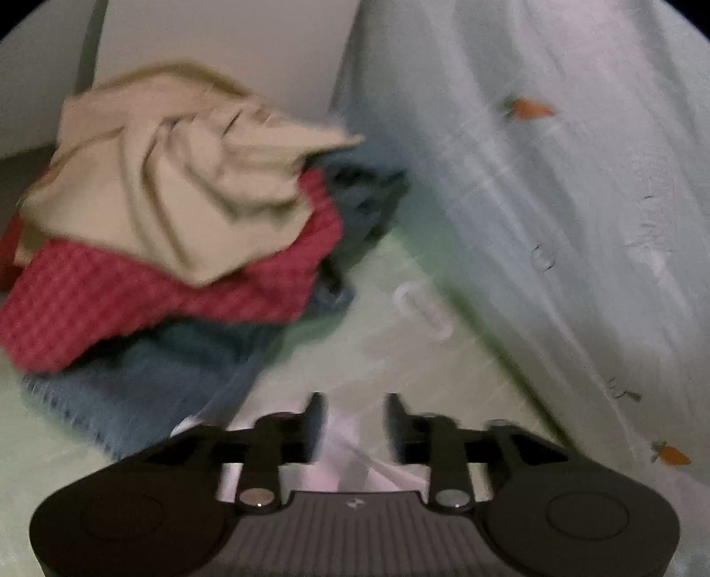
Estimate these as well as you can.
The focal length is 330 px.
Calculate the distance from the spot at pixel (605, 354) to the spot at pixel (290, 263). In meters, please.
The distance from the spot at pixel (605, 354) to the spot at pixel (290, 263) is 0.362 meters.
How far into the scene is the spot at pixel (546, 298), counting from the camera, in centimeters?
The depth of the spot at pixel (546, 298) is 34.4 centimeters.
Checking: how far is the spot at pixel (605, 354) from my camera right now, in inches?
The camera sees the spot at pixel (605, 354) at a depth of 11.9 inches.
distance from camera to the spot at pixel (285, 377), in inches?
The depth of the spot at pixel (285, 377) is 11.9 inches.
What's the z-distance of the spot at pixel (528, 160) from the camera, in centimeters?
The distance between the lens and the spot at pixel (528, 160) is 32.4 centimeters.
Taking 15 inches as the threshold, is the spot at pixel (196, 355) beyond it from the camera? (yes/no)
No.
